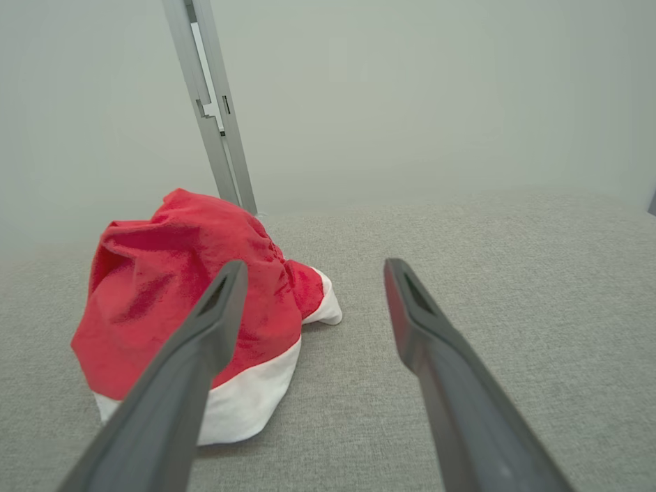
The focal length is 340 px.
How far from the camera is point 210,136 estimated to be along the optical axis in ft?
2.293

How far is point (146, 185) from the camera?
0.739 m

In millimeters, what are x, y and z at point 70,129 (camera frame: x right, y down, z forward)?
(-537, -243, 671)

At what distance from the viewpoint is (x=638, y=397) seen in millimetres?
204

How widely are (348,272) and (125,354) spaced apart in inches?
7.81

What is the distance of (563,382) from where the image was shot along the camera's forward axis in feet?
0.707

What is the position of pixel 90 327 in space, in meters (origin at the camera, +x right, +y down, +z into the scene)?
(-0.135, 0.047, 0.185)

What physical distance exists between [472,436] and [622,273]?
32.1 cm

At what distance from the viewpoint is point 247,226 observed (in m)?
0.201

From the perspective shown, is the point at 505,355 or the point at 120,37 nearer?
the point at 505,355

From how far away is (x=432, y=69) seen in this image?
0.657 m

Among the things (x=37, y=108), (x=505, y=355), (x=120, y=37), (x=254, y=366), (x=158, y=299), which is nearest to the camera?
(x=158, y=299)

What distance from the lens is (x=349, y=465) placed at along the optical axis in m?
0.186

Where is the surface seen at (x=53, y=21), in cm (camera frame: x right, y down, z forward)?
(-50.6, -41.7, 57.6)

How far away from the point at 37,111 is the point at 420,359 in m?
0.890

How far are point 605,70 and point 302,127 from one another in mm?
589

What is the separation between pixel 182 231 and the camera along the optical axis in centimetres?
16.9

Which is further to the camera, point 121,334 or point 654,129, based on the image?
point 654,129

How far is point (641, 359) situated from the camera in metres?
0.225

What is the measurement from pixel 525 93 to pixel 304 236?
578mm

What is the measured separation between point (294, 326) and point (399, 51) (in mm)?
606

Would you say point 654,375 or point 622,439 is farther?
point 654,375

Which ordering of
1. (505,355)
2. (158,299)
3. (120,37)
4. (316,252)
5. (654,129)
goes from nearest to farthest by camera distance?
1. (158,299)
2. (505,355)
3. (316,252)
4. (120,37)
5. (654,129)
